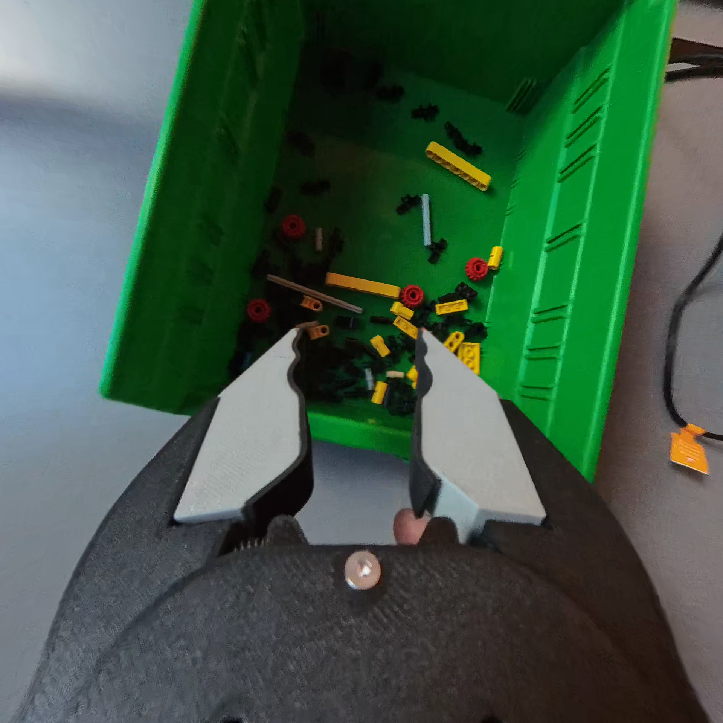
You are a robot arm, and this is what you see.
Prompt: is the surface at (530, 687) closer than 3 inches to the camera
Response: Yep.

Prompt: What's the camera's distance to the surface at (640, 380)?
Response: About 10.1 inches.

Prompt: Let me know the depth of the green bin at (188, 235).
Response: About 5.7 inches.

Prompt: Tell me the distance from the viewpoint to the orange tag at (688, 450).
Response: About 9.8 inches.

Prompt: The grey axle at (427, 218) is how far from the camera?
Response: About 9.1 inches.

